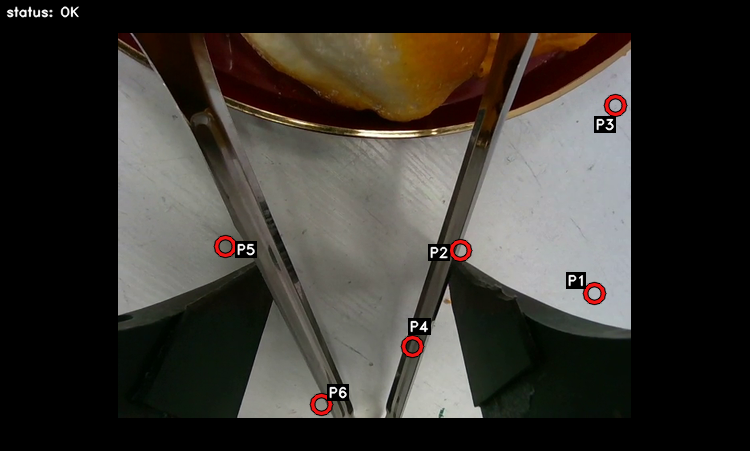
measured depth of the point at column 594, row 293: 7.4 inches
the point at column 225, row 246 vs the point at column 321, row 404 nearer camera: the point at column 225, row 246
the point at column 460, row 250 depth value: 6.5 inches
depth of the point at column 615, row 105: 6.2 inches
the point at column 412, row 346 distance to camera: 6.3 inches
